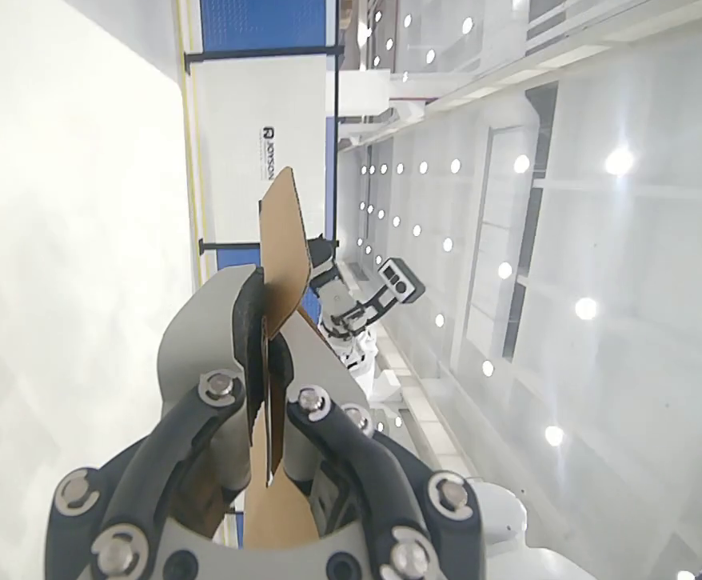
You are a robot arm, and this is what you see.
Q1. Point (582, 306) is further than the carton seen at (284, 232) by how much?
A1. 4.55 meters.

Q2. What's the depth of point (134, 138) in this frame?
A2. 0.43 meters.

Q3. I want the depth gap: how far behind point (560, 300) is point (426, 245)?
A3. 2.23 meters.

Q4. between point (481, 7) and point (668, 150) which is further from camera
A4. Point (481, 7).

